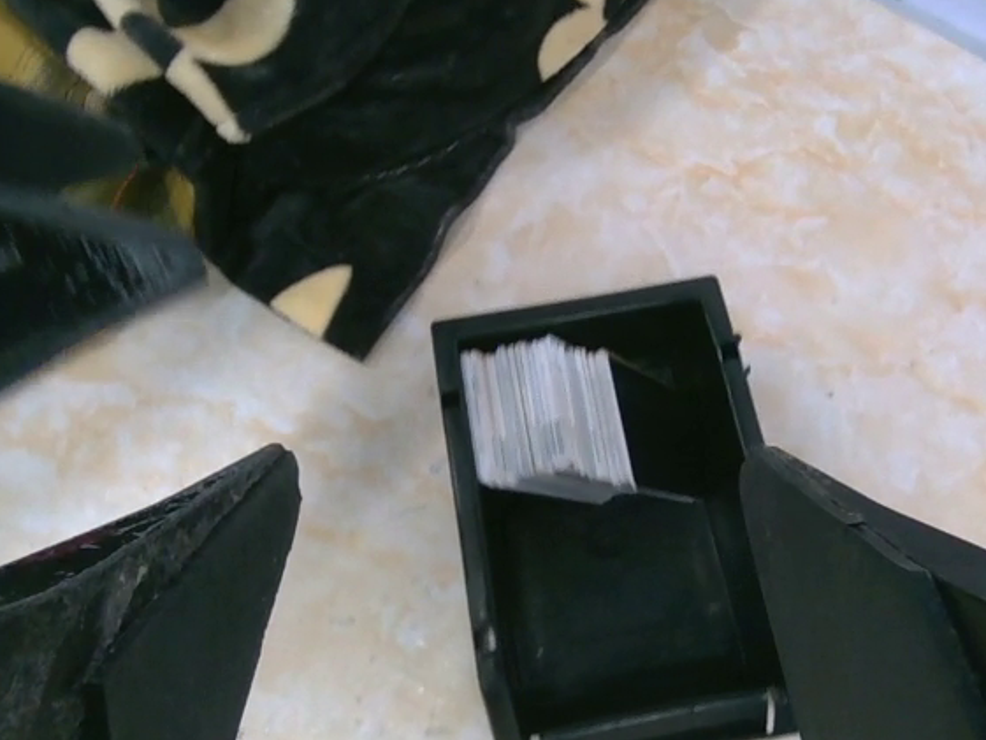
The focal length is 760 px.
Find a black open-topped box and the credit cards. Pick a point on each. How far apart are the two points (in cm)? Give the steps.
Black open-topped box: pixel (470, 522), depth ≈ 27.7 cm
Credit cards: pixel (551, 412), depth ≈ 29.5 cm
Difference across the image ≈ 4.9 cm
Depth difference = 29.5 - 27.7 = 1.8 cm
Total distance = √(difference across the image² + depth difference²) = √(4.9² + 1.8²) = 5.2 cm
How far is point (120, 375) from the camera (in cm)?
38.1
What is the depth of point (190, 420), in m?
0.373
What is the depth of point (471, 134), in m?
0.410
